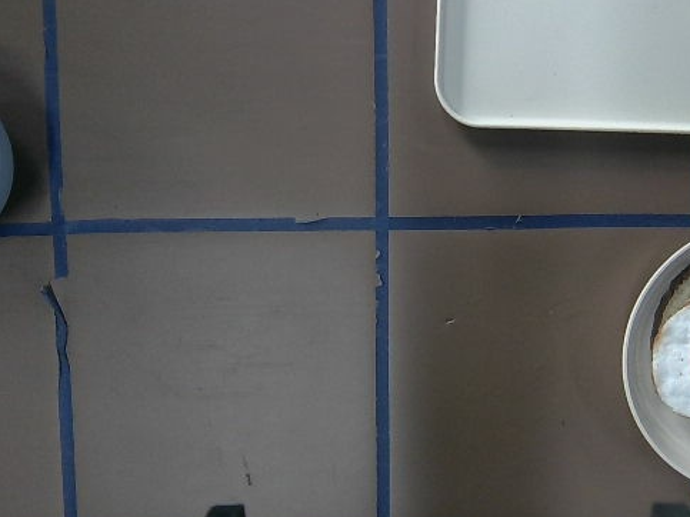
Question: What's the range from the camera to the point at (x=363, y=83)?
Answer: 494 mm.

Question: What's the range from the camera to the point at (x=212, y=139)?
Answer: 505 mm.

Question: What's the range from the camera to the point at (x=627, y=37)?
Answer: 476 mm.

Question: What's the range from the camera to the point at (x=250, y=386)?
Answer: 509 mm.

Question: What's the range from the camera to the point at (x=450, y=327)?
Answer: 495 mm.

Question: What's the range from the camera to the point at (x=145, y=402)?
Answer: 516 mm.

